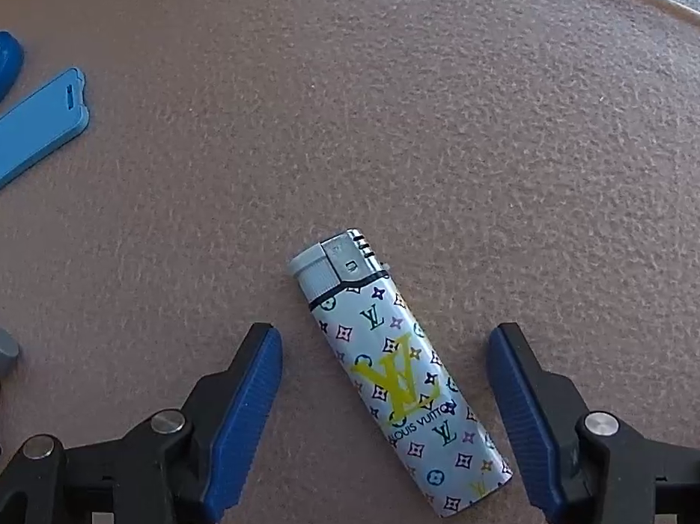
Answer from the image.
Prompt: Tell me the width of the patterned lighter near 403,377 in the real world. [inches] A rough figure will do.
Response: Around 1 in

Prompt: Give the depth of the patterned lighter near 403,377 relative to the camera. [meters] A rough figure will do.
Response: Around 0.11 m

